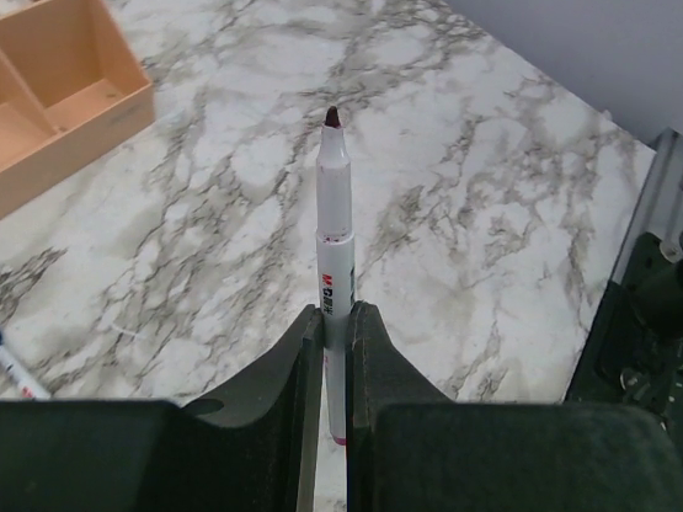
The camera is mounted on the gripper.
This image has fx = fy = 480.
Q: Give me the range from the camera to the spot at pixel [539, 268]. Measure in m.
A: Maybe 0.457 meters.
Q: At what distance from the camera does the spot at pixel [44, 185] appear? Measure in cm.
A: Maybe 36.1 centimeters.
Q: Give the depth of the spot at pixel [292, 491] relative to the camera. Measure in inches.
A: The camera is 3.2 inches from the spot at pixel [292, 491].
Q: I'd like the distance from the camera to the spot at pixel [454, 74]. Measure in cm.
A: I'd estimate 56.5 centimeters.
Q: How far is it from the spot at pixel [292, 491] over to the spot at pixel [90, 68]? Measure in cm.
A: That's roughly 42.9 centimeters.
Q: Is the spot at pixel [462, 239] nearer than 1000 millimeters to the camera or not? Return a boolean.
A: True
